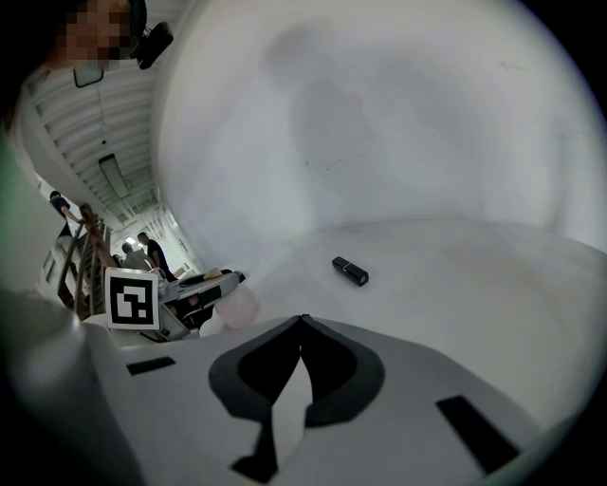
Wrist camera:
* **real distance pixel [296, 193] to pixel [345, 262] (inches):** 11.8
* **pixel [265, 317] distance from viewpoint (inches):** 9.3
* **farther one between pixel [296, 193] and pixel [345, 262]:** pixel [296, 193]
